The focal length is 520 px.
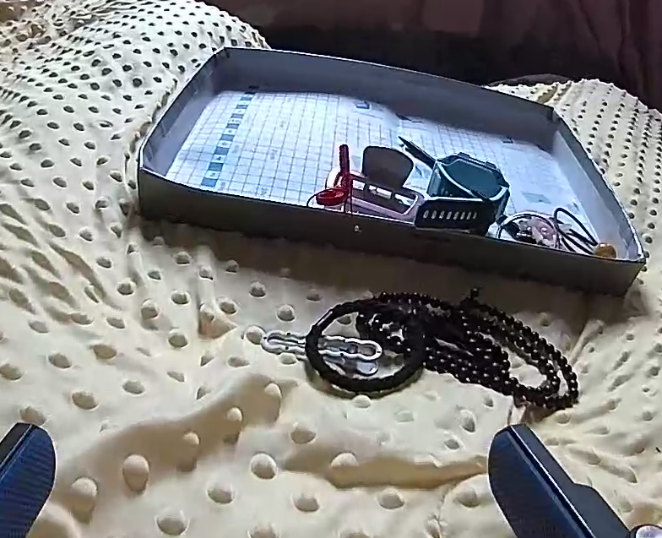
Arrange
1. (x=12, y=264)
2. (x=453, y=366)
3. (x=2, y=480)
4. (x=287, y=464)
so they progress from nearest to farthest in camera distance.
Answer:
(x=2, y=480) < (x=287, y=464) < (x=12, y=264) < (x=453, y=366)

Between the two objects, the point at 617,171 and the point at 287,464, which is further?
the point at 617,171

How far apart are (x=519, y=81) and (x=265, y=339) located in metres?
0.972

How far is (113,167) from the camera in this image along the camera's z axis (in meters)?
0.316

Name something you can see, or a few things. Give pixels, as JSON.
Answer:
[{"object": "black ring", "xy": [370, 348]}]

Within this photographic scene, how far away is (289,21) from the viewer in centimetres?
114.2

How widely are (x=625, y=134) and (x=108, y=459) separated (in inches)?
23.80

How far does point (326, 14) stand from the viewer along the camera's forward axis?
44.72 inches

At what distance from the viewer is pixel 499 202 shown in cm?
30.9

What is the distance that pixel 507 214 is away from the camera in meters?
0.382

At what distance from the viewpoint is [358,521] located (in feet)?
0.537

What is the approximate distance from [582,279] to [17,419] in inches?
12.93

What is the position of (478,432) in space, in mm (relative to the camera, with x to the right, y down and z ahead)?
(66, 70, 214)

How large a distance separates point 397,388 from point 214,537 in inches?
4.52

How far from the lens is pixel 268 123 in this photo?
1.366 ft

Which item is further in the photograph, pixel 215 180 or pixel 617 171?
pixel 617 171

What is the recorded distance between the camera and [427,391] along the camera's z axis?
0.759ft

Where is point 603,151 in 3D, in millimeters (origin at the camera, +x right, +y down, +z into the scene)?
(299, -127, 502)
